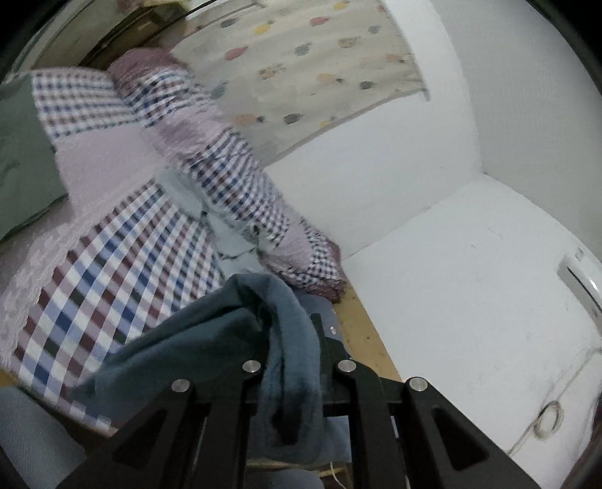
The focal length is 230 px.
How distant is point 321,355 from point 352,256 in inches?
78.00

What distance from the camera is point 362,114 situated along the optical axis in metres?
1.31

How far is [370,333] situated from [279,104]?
154.4 cm

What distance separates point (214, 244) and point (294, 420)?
80.4 cm

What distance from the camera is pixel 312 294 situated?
59.02 inches

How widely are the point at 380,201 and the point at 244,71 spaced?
4.569 ft

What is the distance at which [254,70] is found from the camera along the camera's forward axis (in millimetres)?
1011

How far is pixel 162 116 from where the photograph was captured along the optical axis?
67.5cm

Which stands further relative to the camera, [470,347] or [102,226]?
[470,347]

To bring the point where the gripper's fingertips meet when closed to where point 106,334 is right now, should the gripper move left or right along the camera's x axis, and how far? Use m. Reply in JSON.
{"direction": "left", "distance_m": 0.298}

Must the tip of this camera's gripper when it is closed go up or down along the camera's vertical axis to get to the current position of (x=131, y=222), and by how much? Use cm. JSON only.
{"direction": "up", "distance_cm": 12.5}

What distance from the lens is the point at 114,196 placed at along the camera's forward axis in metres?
0.41

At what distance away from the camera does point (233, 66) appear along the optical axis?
3.159 feet

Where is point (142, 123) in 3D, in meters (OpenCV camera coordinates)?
(-0.592, -0.529, 0.626)

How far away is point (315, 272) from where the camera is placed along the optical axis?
1390 millimetres

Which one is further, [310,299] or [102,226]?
[310,299]

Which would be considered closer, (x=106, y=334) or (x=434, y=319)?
(x=106, y=334)

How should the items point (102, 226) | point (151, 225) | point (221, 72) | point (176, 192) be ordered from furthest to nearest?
point (221, 72)
point (176, 192)
point (151, 225)
point (102, 226)

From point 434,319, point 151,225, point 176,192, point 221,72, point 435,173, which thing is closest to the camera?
point 151,225

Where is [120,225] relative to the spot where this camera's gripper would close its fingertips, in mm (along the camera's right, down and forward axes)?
(-385, -114, 267)

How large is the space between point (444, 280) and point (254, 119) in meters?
1.65

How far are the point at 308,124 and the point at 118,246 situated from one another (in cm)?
132.8

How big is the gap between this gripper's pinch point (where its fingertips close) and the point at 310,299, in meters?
1.35

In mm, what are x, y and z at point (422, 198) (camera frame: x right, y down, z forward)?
(1135, -560, 1808)

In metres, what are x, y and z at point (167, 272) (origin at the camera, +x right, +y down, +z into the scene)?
(-0.312, 0.028, 0.503)

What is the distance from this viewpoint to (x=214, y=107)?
3.195 ft

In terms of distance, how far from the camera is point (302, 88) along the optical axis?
1.14m
